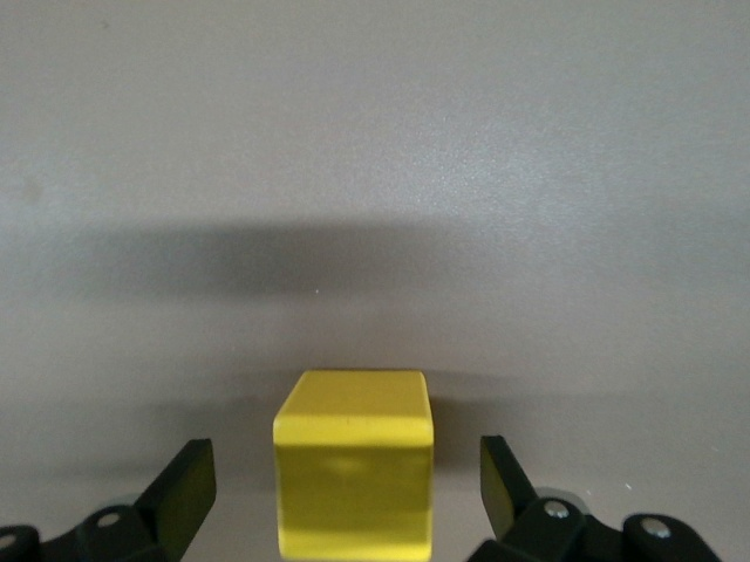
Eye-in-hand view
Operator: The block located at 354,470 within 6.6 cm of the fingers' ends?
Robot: yes
